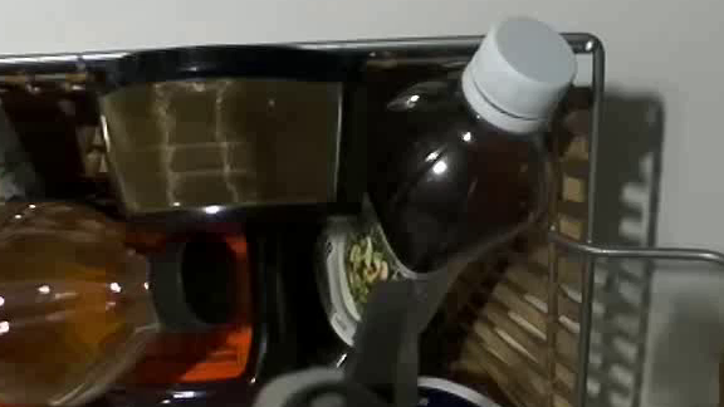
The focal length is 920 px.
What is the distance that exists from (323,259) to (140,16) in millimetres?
126

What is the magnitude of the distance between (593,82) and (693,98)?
3.54 inches

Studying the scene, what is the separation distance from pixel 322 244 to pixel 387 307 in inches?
8.90

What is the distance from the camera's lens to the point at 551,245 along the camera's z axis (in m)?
0.392

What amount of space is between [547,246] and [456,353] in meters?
0.080

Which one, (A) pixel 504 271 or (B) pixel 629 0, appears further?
(A) pixel 504 271

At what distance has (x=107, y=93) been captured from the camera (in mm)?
318

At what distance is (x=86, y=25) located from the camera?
0.397 meters

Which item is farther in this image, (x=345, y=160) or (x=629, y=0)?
(x=629, y=0)

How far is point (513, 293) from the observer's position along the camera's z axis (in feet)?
1.366

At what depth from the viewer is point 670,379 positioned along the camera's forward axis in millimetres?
471

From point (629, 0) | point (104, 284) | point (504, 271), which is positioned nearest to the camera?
point (104, 284)

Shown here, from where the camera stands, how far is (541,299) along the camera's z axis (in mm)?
409

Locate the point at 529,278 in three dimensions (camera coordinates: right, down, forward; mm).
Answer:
(76, 34, 410)

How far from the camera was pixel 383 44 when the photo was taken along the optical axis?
33.1 centimetres

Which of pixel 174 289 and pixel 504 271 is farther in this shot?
pixel 504 271

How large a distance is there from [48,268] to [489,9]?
19.8cm

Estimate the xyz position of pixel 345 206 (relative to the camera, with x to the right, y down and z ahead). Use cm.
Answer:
(-0.5, 0.1, 33.0)

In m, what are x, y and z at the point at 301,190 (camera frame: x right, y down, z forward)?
(-0.020, -0.004, 0.321)

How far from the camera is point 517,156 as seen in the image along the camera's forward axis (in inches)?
13.09

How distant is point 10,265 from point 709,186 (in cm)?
29.6

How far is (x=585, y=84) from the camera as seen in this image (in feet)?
1.140

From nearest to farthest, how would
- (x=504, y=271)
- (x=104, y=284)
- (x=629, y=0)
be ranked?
(x=104, y=284) → (x=629, y=0) → (x=504, y=271)
